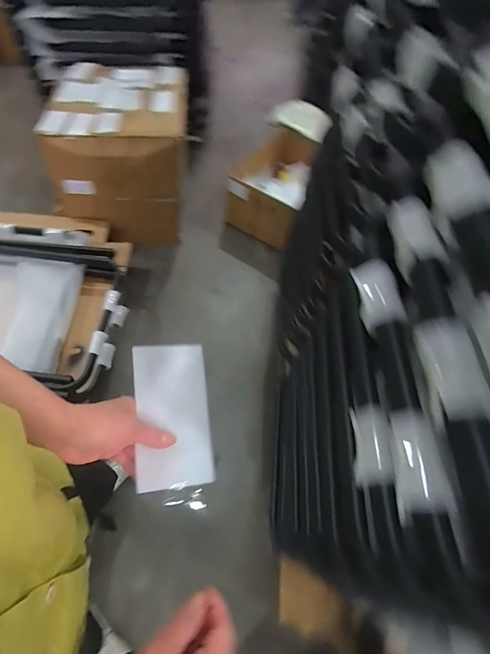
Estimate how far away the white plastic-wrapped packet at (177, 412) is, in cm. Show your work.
Opposite edges: (172, 345), (175, 489)
True size ≈ 15.2 cm
Size in the image = sqrt((175 - 172)^2 + (489 - 345)^2) = 144 px
Focal length ≈ 360 px
Depth = focal length * true size / size in the image = 360 * 15.2 / 144 = 38.0 cm
